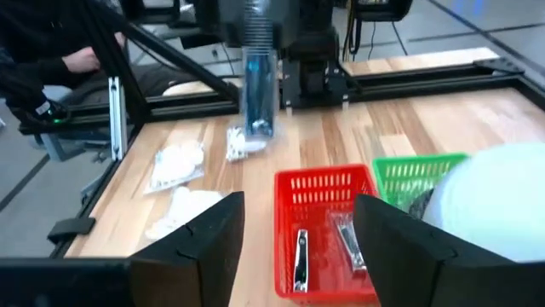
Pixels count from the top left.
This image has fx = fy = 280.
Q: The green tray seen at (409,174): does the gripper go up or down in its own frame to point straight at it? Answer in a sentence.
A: It's down.
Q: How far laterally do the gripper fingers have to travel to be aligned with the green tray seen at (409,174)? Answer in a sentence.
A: I'd say 16.1 cm right.
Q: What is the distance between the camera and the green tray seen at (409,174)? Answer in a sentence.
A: The depth is 34.6 cm.
